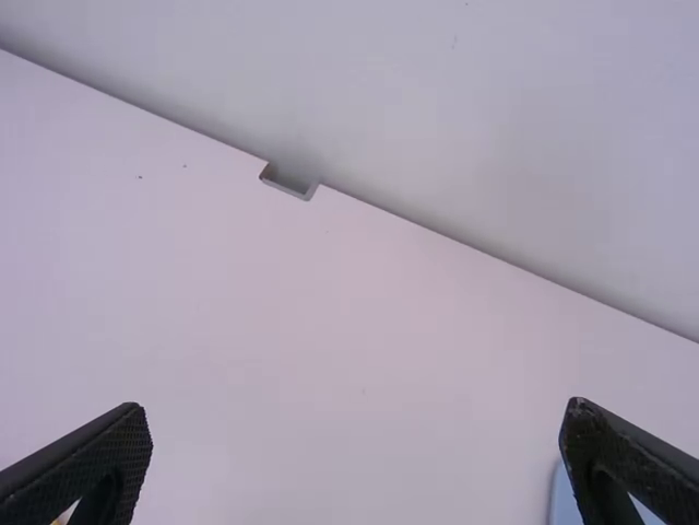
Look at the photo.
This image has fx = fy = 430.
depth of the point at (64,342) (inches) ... 14
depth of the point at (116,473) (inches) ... 3
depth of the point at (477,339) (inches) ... 17
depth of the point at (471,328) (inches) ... 17
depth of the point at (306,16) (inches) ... 15
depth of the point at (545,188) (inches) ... 17
